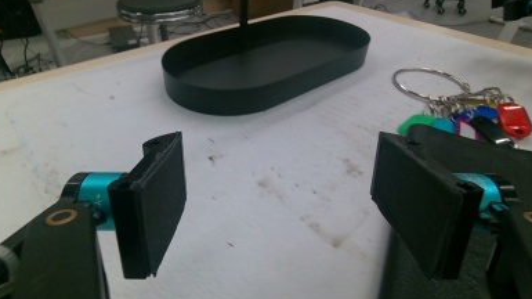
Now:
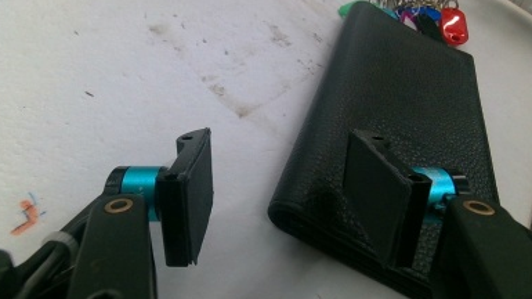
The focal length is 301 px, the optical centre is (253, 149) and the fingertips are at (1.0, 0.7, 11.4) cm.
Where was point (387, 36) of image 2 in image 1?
[446, 152]
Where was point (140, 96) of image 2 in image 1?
[262, 241]
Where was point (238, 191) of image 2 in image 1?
out of view
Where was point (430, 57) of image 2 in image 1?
[492, 164]
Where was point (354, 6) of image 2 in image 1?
[410, 129]
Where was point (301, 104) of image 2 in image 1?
[382, 227]
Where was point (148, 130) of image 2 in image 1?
[272, 268]
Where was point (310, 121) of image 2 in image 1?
[391, 240]
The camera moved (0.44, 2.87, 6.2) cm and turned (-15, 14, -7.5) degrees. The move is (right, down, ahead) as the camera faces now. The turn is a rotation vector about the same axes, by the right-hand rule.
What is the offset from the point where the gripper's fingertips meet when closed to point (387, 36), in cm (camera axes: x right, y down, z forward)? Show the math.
Same point in image 1: (446, 152)
Lens distortion: small
Without the rotation = (446, 152) rotated by (15, -14, 7.5) degrees = (360, 94)
Shift in y = 94 − 36 = 58 px
Pixels from centre = 94 − 149 = -55 px
Depth = (focal length × move down − pixels from centre × move ahead) / shift = (301 × 2.87 − (-55) × 6.2) / 58 = (863.87 − (-341)) / 58 = 1204.87 / 58 = 20.8 cm
Right of the camera = (x − centre x) × depth / focal length = (387 − 253) × 20.8 / 301 = 9.3 cm
Down from the camera = (y − centre y) × depth / focal length = (36 − 149) × 20.8 / 301 = -7.8 cm
From the fingertips = (right, down, depth) − fingertips = (9.3, -7.8, 20.8) − (1.0, 0.7, 11.4) = (8.3, -8.5, 9.4) cm
Between the fingers? no
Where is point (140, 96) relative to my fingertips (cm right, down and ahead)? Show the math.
Same point in image 1: (262, 241)
Lens distortion: small
Without the rotation = (262, 241) rotated by (15, -14, 7.5) degrees = (182, 156)
Shift in y = 156 − 96 = 60 px
Pixels from centre = 156 − 149 = 7 px
Depth = (focal length × move down − pixels from centre × move ahead) / shift = (301 × 2.87 − 7 × 6.2) / 60 = (863.87 − 43.4) / 60 = 820.47 / 60 = 13.7 cm
Right of the camera = (x − centre x) × depth / focal length = (140 − 253) × 13.7 / 301 = -5.1 cm
Down from the camera = (y − centre y) × depth / focal length = (96 − 149) × 13.7 / 301 = -2.4 cm
From the fingertips = (right, down, depth) − fingertips = (-5.1, -2.4, 13.7) − (1.0, 0.7, 11.4) = (-6.1, -3.1, 2.3) cm
Between the fingers? no
